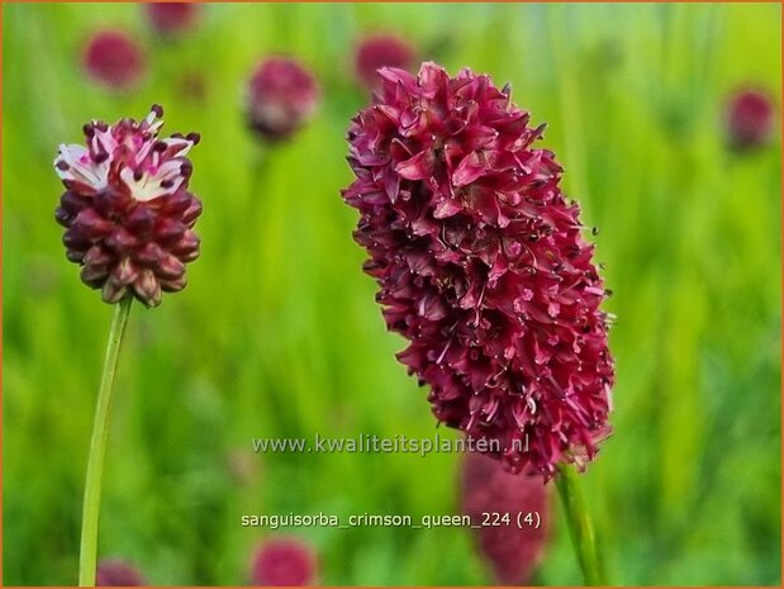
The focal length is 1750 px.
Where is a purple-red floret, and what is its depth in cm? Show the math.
Location: (483, 265)
Endpoints: (403, 71), (559, 459)
Size in the image = sqrt((559 - 403)^2 + (459 - 71)^2) = 418 px
Real size ≈ 2.9 cm
Depth = focal length * real size / size in the image = 1750 * 2.9 / 418 = 12.1 cm
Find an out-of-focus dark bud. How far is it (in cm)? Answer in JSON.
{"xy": [280, 98], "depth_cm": 20.5}
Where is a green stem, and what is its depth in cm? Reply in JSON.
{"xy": [580, 526], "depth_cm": 13.3}
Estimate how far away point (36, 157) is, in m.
0.249
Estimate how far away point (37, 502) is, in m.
0.215
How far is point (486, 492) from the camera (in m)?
0.178
